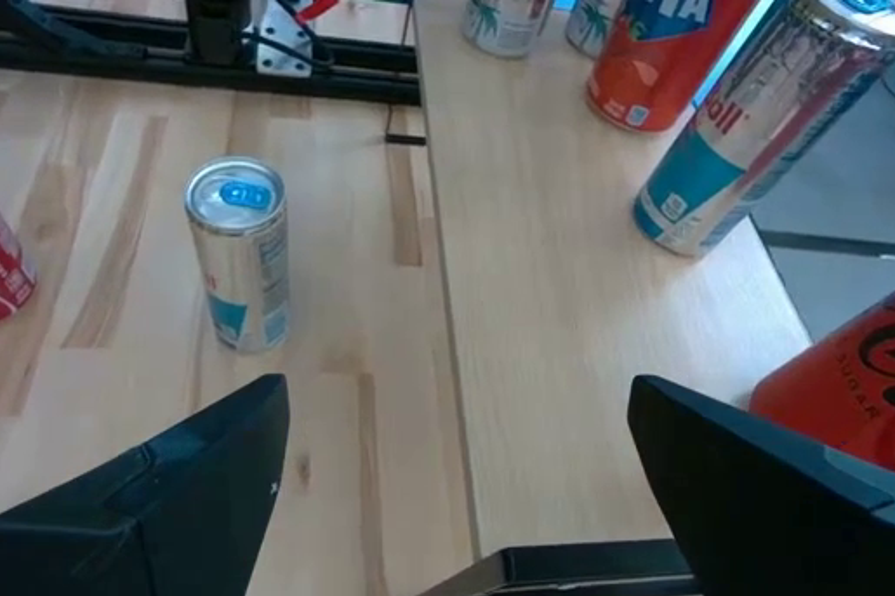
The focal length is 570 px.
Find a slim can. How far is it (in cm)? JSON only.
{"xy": [237, 188], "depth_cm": 30.1}
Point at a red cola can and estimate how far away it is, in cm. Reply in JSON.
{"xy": [878, 391], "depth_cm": 19.7}
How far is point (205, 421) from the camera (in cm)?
8.3
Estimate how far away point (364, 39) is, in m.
0.618
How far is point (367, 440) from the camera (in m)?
0.377
